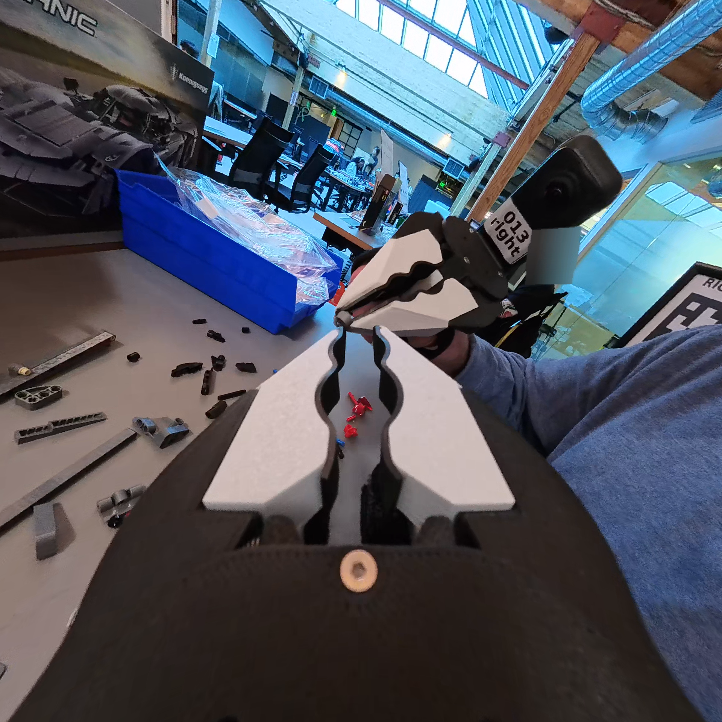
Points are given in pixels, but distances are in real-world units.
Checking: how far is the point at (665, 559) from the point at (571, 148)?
0.26 m.

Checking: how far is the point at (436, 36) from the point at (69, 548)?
7.07 m.

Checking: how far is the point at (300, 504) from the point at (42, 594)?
0.20 m.

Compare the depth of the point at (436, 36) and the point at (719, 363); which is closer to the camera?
The point at (719, 363).

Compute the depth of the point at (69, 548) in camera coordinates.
0.18 m.

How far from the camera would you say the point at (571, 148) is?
0.17 m.

